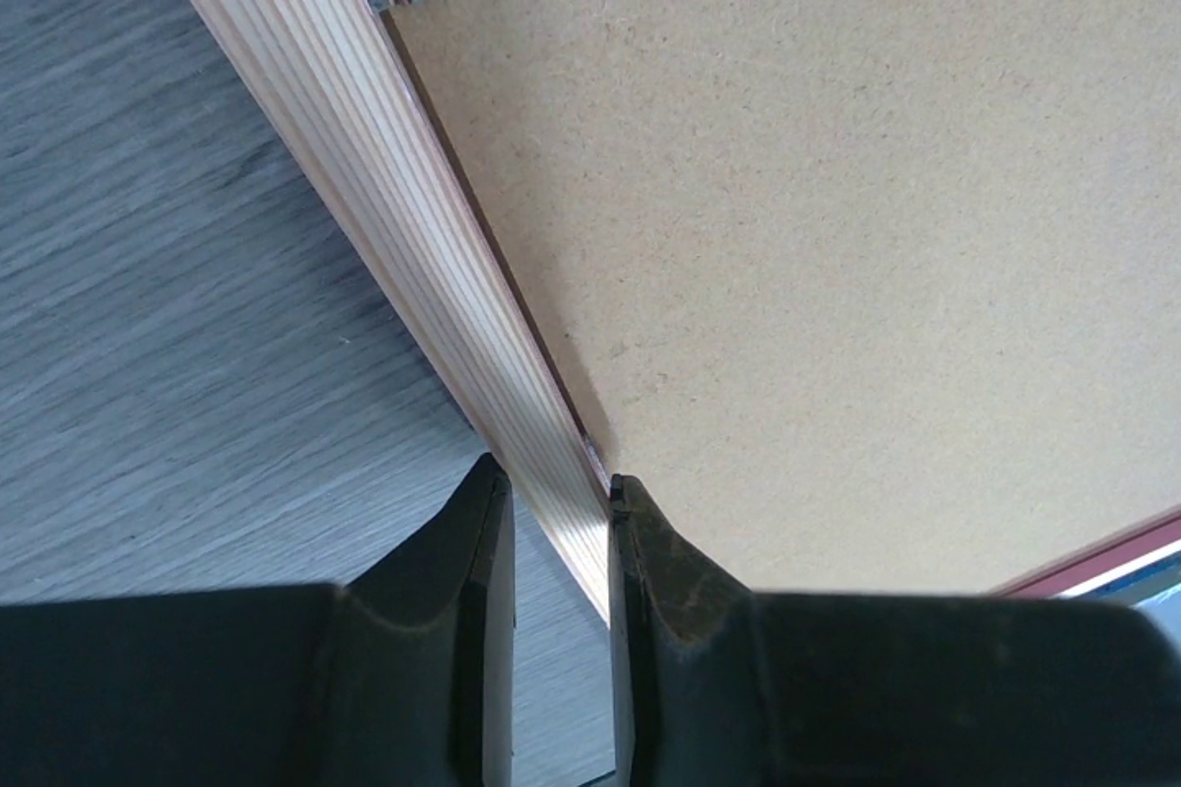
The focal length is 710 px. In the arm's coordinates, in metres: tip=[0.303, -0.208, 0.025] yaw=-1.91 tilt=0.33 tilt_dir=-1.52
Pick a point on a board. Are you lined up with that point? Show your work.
Board: at (904, 246)
Going straight down, the gripper lands at: (562, 471)
Error right in the picture: about 0.079 m
Error up in the picture: about 0.036 m
Picture right, in the arm's axes = (cos(yaw), sin(yaw)) = (cos(-1.91), sin(-1.91)) = (-0.333, -0.943)
Picture up, in the arm's axes = (-sin(yaw), cos(yaw)) = (0.943, -0.333)
Move = error right * picture right + error up * picture up = 0.079 * (-0.333, -0.943) + 0.036 * (0.943, -0.333) = (0.008, -0.086) m
Goal = tip + move = (0.303, -0.208) + (0.008, -0.086) = (0.311, -0.294) m
Length of the move = sqrt(0.008^2 + (-0.086)^2) = 0.086 m
Lined up (within 0.02 m)? 0.086 >= 0.02, so no
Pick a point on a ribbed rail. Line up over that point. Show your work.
Ribbed rail: at (379, 181)
Going straight down, the gripper lands at: (562, 471)
Error right in the picture: about -0.025 m
Error up in the picture: about 0.068 m
Picture right, in the arm's axes = (cos(yaw), sin(yaw)) = (cos(-1.91), sin(-1.91)) = (-0.333, -0.943)
Picture up, in the arm's axes = (-sin(yaw), cos(yaw)) = (0.943, -0.333)
Move = error right * picture right + error up * picture up = -0.025 * (-0.333, -0.943) + 0.068 * (0.943, -0.333) = (0.072, 0.001) m
Goal = tip + move = (0.303, -0.208) + (0.072, 0.001) = (0.375, -0.207) m
Length of the move = sqrt(0.072^2 + 0.001^2) = 0.072 m
Lined up before the move (within 0.02 m)? 0.072 >= 0.02, so no
